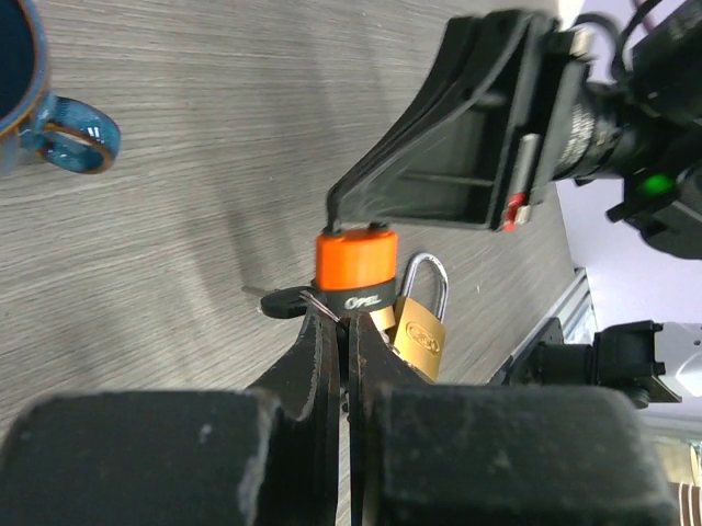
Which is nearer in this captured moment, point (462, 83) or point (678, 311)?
point (462, 83)

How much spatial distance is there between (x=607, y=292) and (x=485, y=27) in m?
0.717

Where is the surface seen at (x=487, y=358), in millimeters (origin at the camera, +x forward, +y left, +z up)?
(467, -147, -102)

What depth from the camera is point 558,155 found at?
0.709ft

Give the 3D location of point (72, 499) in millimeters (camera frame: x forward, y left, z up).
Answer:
(29, 19, -16)

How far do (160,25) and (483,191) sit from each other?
197 mm

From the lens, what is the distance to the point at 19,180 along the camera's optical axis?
180 millimetres

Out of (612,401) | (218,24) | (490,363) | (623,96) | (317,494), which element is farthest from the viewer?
(490,363)

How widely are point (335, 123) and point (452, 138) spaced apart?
14.8 centimetres

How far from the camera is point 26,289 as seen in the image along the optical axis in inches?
6.99

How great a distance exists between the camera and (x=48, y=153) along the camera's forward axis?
16.5 cm

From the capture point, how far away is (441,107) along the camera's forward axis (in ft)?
0.659

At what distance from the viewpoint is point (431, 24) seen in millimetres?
465

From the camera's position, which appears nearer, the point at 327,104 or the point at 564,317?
the point at 327,104

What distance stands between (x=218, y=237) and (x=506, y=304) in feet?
1.257

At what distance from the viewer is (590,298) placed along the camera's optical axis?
0.789m

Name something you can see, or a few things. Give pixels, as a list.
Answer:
- key [287,301]

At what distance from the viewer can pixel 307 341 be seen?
109 mm
